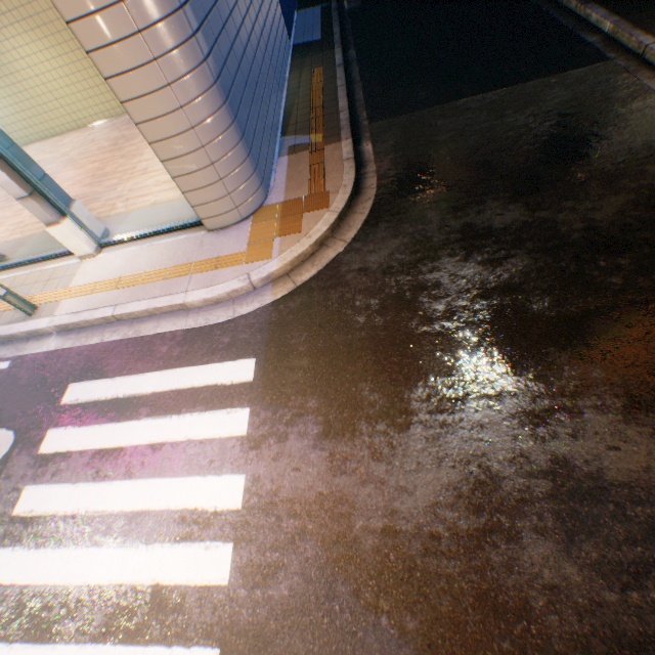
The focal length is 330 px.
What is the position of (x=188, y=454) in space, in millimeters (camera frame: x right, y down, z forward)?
(-1719, 1579, 4059)

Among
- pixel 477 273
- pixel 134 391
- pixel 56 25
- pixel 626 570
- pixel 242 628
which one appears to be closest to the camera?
pixel 626 570

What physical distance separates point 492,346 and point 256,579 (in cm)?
353

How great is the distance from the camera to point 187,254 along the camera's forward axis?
19.7 ft

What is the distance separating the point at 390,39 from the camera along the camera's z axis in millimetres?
9945

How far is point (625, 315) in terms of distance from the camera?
3.70m

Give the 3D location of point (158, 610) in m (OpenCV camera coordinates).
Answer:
(-1.67, 2.79, 3.23)

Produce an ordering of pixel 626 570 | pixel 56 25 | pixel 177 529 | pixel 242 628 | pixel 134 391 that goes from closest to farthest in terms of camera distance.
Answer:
pixel 626 570, pixel 242 628, pixel 177 529, pixel 134 391, pixel 56 25

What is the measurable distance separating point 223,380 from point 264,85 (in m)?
6.67

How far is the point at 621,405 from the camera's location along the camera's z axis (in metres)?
3.23

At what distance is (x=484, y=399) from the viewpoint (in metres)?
3.57

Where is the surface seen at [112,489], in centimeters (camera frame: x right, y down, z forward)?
(-266, 201, 405)

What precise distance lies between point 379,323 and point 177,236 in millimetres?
4499

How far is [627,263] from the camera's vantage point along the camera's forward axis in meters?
4.05

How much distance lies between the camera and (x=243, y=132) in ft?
18.1

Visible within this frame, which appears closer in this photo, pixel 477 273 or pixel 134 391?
pixel 477 273

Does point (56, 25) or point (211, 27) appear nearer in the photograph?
point (211, 27)

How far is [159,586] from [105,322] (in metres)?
4.25

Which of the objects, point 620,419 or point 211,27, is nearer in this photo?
point 620,419

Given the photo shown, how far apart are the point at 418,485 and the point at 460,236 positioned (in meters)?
3.56

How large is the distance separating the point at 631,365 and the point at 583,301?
881 mm

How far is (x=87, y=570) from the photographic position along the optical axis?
11.8 feet

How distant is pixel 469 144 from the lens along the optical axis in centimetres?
613
